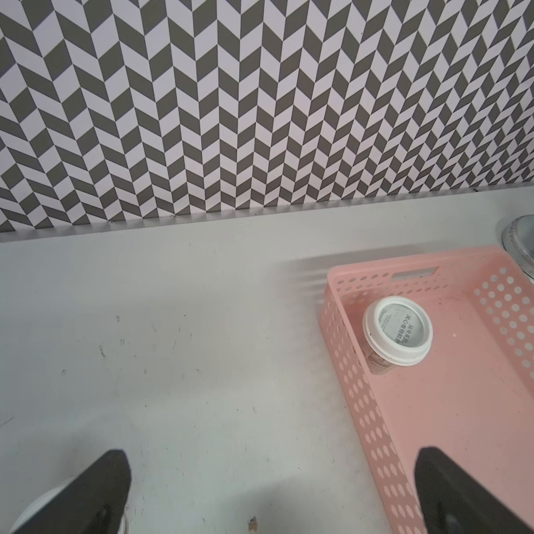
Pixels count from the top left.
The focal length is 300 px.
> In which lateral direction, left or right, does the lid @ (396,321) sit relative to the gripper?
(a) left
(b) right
b
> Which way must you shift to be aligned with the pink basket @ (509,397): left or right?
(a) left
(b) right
b
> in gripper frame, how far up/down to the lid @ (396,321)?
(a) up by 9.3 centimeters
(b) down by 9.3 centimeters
b
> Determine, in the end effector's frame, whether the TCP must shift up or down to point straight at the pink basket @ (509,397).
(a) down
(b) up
a
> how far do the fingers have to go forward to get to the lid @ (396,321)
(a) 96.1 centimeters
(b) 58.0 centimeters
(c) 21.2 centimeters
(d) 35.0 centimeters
c
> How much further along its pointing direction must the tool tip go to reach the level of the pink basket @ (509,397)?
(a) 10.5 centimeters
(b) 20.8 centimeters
b
